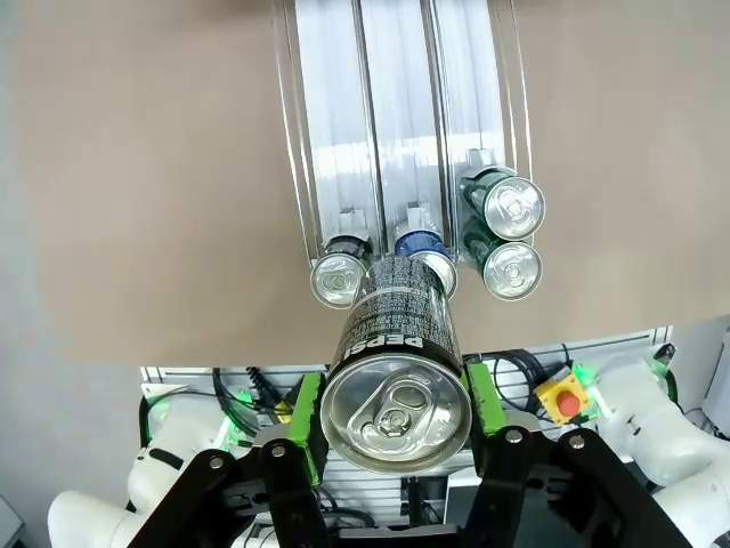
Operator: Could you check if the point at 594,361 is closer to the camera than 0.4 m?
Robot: No
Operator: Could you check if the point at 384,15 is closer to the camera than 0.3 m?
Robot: No
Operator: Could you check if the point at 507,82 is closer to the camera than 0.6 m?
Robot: Yes
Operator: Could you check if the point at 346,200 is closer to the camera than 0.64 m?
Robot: Yes
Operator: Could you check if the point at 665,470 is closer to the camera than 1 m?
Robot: Yes
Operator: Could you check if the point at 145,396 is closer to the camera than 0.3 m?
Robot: No
